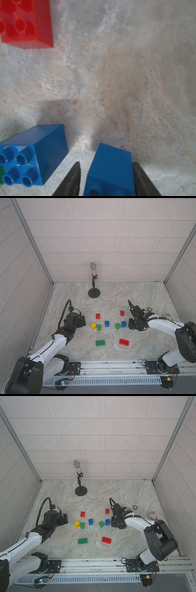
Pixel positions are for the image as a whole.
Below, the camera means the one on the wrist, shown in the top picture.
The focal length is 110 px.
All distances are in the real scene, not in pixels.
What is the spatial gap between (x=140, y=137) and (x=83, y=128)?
56 millimetres

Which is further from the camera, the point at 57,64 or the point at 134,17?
the point at 57,64

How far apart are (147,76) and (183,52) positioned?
30 millimetres

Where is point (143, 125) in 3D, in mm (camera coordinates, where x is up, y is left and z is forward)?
(-24, -41, 95)

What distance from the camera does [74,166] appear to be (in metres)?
0.09

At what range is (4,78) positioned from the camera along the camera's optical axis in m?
0.12

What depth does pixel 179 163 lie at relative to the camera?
0.09m

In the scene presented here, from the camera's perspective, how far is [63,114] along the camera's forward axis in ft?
0.37

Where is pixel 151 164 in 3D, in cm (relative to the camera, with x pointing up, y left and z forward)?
(-6.0, -5.1, 9.9)

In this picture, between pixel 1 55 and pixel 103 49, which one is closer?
pixel 103 49

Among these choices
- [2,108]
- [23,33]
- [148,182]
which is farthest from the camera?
[2,108]

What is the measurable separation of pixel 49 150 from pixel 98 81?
0.225ft

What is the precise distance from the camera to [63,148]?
4.39 inches

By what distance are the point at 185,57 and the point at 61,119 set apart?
4.71 inches

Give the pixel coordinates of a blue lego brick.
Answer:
(110, 169)

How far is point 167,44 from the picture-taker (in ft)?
0.27

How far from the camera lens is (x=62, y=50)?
0.10 metres

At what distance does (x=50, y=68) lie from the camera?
0.356ft
